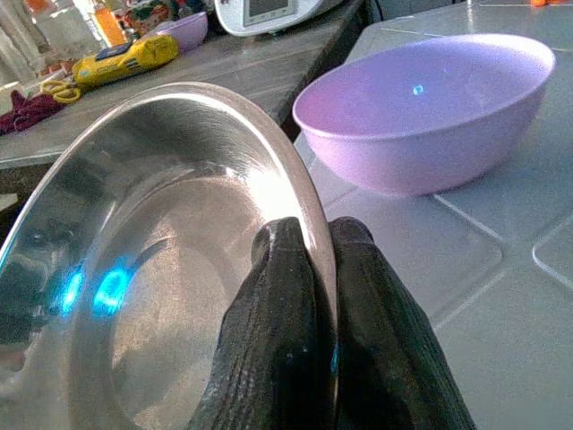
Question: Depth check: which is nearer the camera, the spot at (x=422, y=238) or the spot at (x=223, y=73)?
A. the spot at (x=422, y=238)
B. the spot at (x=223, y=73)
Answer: A

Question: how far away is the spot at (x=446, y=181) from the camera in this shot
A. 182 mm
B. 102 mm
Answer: A

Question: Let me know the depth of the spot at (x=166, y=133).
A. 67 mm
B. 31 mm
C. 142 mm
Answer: C

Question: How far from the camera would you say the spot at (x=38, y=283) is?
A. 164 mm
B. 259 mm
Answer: A

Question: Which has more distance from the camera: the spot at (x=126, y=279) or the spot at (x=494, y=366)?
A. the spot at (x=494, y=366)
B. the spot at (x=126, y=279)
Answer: B

